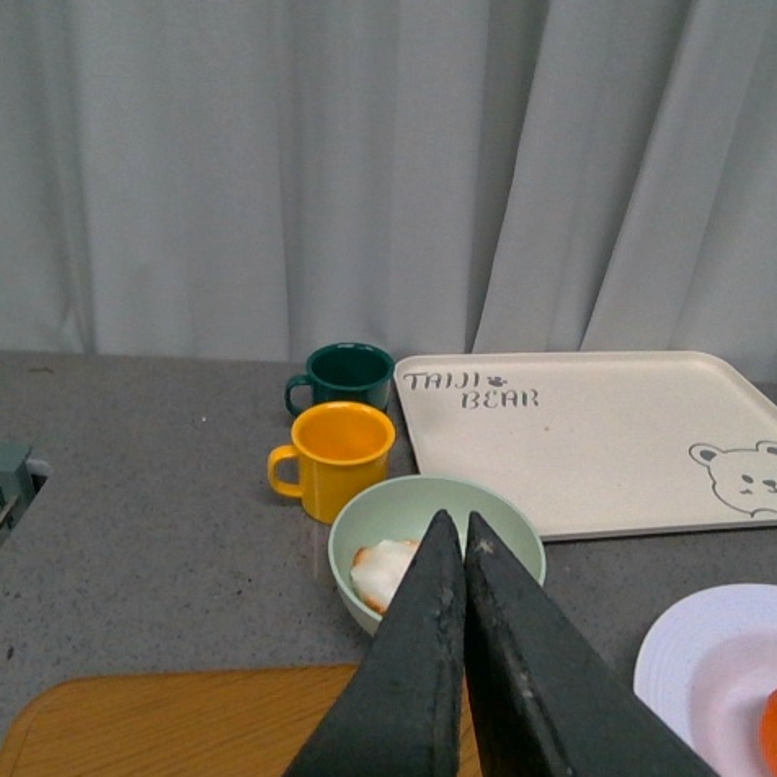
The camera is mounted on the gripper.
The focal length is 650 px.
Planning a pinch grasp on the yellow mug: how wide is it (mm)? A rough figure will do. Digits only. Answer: 74
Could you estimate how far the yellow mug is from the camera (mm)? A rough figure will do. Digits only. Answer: 512
